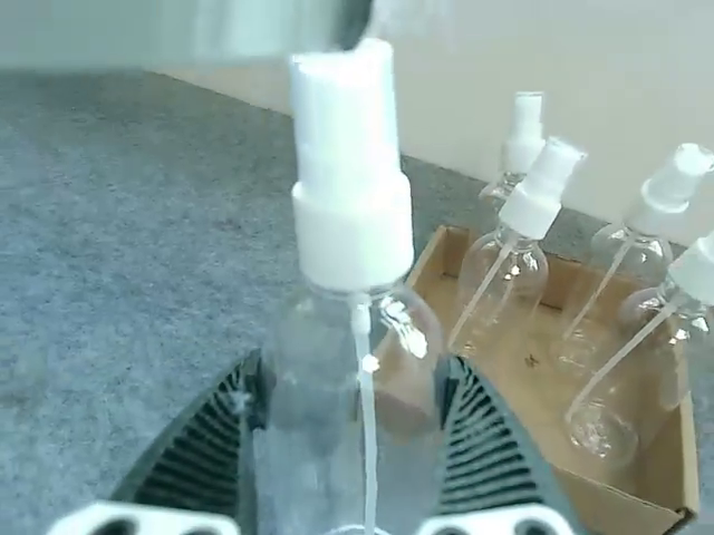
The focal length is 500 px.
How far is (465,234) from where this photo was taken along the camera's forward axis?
34.4cm

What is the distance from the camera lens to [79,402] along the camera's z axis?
26.3 cm

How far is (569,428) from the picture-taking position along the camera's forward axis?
27.3 cm

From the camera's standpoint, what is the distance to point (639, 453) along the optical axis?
26.2cm

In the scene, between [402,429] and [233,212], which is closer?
[402,429]

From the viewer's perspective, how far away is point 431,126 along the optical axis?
48.9cm

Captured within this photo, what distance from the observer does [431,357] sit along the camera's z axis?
109 millimetres

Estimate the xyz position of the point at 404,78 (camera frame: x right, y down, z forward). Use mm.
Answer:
(33, -180, 479)

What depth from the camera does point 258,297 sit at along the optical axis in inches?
13.17

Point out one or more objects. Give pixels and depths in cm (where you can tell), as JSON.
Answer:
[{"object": "cardboard box", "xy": [536, 357], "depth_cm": 31.2}, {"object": "clear bottle", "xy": [324, 436]}]

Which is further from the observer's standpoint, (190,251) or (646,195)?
(190,251)

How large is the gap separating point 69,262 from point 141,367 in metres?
0.117

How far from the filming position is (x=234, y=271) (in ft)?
1.159

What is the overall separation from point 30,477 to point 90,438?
0.029m

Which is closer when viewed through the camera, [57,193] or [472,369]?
[472,369]

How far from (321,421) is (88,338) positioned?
0.242m

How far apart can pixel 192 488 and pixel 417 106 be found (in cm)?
45.4

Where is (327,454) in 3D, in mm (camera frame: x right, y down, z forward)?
(-10, 42, 114)
